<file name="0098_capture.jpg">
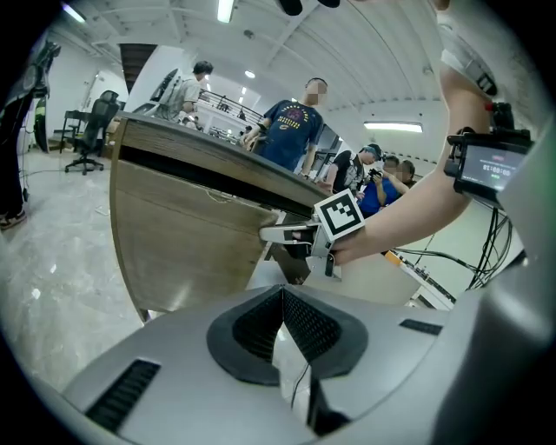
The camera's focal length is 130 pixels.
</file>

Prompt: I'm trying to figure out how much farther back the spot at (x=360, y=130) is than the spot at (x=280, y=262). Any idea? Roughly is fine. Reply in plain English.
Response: The spot at (x=360, y=130) sits 185 cm further back.

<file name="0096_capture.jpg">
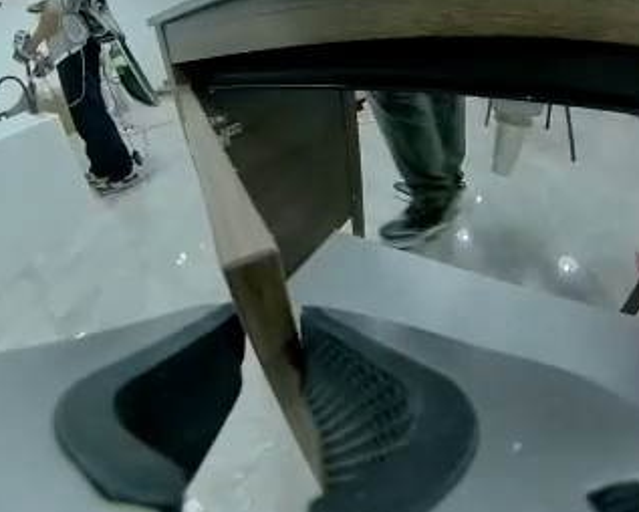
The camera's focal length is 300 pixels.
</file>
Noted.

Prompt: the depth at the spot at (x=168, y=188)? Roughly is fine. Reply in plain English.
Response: Depth: 154 cm.

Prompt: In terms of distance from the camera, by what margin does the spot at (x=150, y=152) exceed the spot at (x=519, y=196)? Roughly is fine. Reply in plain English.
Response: About 84 cm.

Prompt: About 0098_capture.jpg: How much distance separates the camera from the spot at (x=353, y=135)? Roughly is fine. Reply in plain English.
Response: Looks like 304 cm.

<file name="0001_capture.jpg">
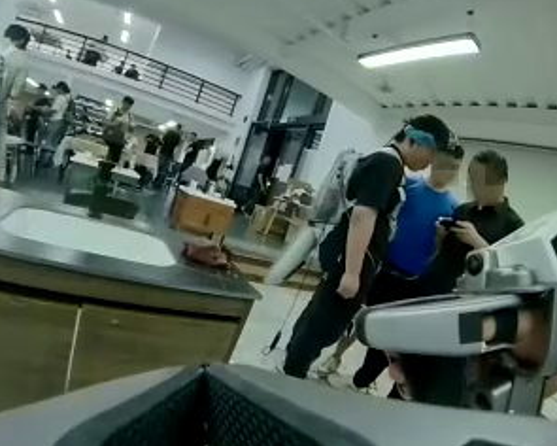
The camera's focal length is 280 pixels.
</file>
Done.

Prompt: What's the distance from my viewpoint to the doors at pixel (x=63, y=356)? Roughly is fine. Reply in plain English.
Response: The depth is 45 cm.

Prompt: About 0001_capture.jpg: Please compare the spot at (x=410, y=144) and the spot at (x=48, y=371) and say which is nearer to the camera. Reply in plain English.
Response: It's the spot at (x=48, y=371).

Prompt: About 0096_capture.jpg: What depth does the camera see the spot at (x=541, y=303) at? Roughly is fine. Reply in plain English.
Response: I'd say 56 cm.

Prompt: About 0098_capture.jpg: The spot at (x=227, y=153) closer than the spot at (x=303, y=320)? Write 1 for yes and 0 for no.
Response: 0

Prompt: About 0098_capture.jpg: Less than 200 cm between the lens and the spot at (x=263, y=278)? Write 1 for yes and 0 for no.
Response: 1

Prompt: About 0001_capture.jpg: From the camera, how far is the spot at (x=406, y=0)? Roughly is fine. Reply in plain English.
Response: About 199 cm.

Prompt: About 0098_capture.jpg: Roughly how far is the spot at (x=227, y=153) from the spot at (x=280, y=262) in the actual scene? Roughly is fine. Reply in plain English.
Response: Looks like 77 cm.

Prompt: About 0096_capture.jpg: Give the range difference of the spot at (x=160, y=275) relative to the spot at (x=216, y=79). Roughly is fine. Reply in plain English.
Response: Roughly 75 cm.

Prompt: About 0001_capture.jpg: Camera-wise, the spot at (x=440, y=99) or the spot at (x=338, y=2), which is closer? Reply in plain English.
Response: The spot at (x=338, y=2), it seems.

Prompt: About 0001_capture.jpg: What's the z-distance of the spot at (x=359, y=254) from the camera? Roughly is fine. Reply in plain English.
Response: It's about 127 cm away.

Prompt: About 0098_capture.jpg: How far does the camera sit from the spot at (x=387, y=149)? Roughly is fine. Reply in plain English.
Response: It's roughly 282 cm from the lens.

